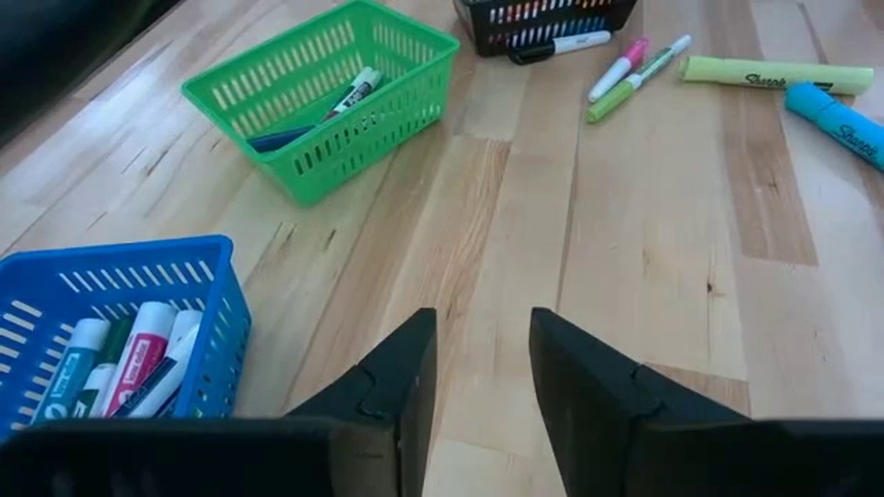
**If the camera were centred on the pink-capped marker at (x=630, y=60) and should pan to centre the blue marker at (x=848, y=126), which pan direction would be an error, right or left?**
left

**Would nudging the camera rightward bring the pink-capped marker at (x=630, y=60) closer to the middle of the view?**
yes

